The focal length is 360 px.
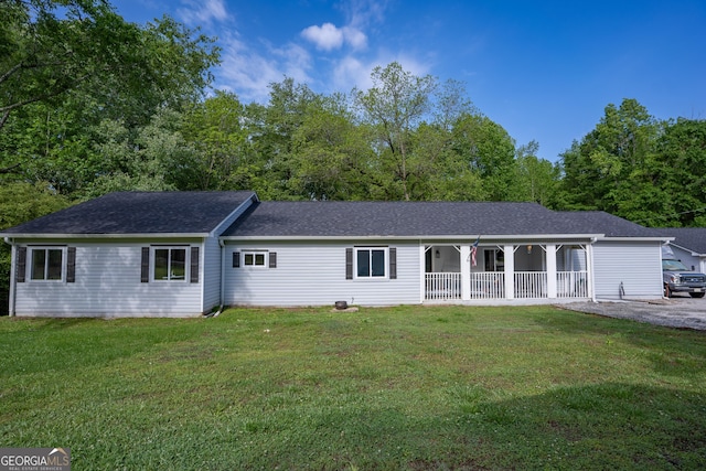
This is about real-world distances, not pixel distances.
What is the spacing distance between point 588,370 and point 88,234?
13004 mm

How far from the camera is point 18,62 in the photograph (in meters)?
10.1

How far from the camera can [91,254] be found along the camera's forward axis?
11297 millimetres

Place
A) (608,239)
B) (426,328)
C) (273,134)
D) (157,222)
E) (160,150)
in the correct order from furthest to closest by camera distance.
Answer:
(273,134) → (160,150) → (608,239) → (157,222) → (426,328)

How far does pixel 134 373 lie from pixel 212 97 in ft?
86.3

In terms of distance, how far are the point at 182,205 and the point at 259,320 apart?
6417mm

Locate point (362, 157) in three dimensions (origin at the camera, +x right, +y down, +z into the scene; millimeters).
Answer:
(619, -5167, 23797)

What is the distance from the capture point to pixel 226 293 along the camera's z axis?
12742 millimetres

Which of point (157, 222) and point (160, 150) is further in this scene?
point (160, 150)

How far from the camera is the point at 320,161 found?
22922 mm

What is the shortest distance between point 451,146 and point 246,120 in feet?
53.6

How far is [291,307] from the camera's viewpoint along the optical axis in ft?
41.7

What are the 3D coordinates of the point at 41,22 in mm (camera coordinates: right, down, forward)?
(-8031, -5487, 9297)

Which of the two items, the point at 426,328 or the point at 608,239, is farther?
the point at 608,239

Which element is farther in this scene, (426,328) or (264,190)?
(264,190)

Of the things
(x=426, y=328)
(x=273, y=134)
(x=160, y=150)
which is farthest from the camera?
(x=273, y=134)

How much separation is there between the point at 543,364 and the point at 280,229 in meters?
9.50

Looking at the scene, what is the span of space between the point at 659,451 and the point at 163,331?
909 centimetres

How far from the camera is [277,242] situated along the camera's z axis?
12781 mm

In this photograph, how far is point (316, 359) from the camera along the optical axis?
6.12 m

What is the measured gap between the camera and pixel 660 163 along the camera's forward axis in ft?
94.8

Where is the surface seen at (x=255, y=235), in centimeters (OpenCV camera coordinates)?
(-338, 0, 1249)

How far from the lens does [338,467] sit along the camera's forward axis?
2.89 metres
